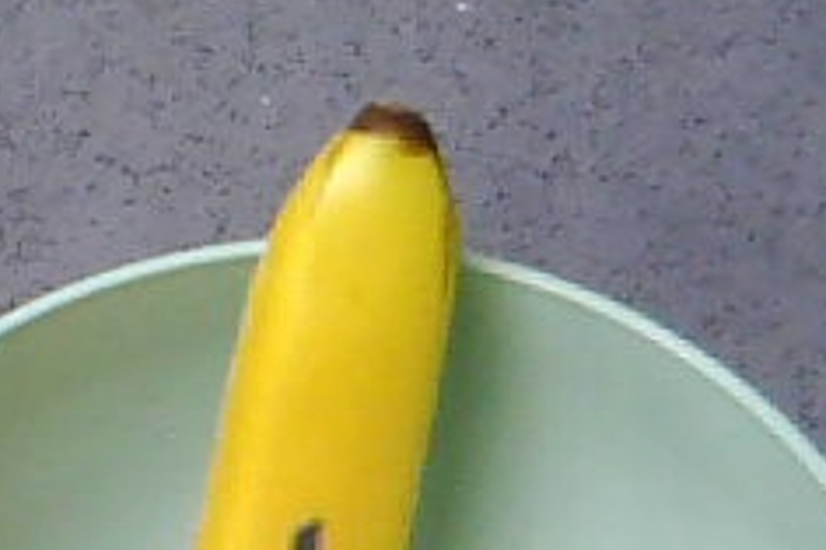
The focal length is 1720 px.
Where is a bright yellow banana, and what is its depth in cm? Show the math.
Position in the image: (348, 313)
Edge pixels: (233, 375), (432, 414)
Size in the image = √((432 - 233)² + (414 - 375)²) = 203 px
Real size ≈ 3.7 cm
Depth = focal length × real size / size in the image = 1720 × 3.7 / 203 = 31.3 cm
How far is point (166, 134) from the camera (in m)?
0.508
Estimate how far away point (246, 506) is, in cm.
30.8
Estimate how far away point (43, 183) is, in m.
0.497
